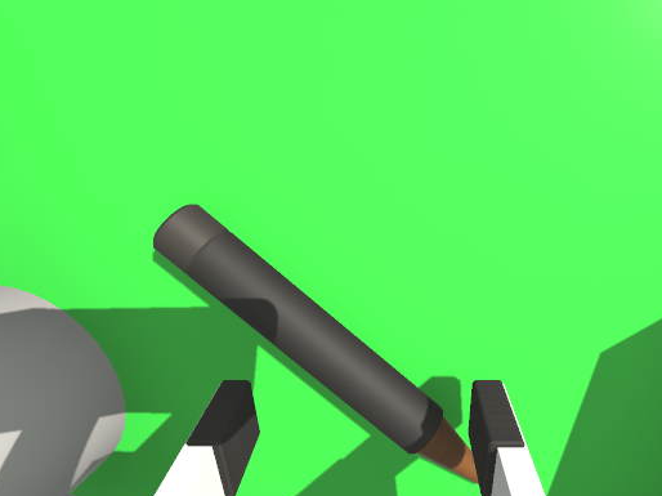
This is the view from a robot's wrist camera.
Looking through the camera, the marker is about 11.2 cm away.
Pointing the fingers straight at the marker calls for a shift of 1.4 cm left and 2.0 cm up.
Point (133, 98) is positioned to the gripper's left.
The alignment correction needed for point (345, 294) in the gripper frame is 0.6 cm left and 2.5 cm up.
